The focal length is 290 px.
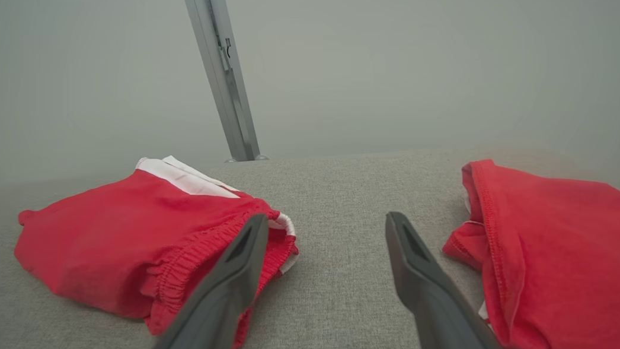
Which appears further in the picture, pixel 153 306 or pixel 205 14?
pixel 205 14

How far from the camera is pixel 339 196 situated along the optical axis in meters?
0.310

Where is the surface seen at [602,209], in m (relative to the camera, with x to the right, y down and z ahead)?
(0.228, 0.027, 0.210)

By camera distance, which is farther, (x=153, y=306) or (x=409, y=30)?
(x=409, y=30)

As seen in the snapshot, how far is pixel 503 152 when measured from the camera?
15.32 inches

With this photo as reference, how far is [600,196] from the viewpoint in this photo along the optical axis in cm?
21.9

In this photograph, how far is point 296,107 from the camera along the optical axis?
2.221 feet

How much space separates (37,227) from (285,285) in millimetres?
231

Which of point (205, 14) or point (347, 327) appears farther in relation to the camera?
point (205, 14)

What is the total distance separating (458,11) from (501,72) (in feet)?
0.505

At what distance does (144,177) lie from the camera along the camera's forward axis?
0.349 m

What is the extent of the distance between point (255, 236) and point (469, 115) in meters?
0.674

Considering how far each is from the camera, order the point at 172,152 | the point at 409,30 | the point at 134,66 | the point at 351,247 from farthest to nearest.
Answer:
1. the point at 172,152
2. the point at 134,66
3. the point at 409,30
4. the point at 351,247

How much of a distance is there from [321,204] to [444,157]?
0.649ft

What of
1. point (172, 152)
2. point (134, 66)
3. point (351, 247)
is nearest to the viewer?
point (351, 247)

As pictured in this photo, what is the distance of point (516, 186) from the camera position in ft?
0.694

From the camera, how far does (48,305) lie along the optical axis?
0.713 ft

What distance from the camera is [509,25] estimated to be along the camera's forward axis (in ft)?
1.793

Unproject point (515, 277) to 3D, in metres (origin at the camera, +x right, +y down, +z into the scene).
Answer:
(0.115, 0.058, 0.154)

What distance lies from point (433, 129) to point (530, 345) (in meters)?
0.586

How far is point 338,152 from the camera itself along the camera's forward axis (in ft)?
2.364

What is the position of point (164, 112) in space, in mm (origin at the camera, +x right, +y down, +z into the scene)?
(-340, -143, 704)

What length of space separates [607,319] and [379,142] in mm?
581
